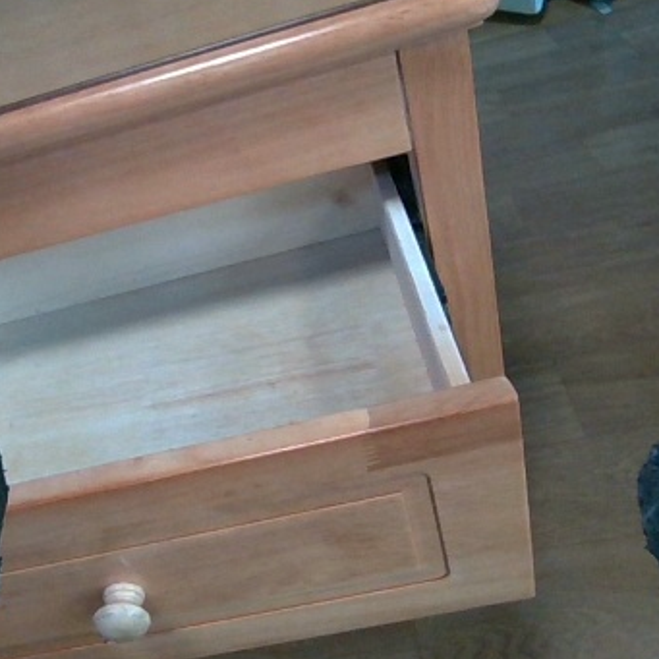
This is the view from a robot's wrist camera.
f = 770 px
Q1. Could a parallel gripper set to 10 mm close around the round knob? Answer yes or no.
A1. no

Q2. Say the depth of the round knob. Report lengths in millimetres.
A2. Its depth is about 331 mm.

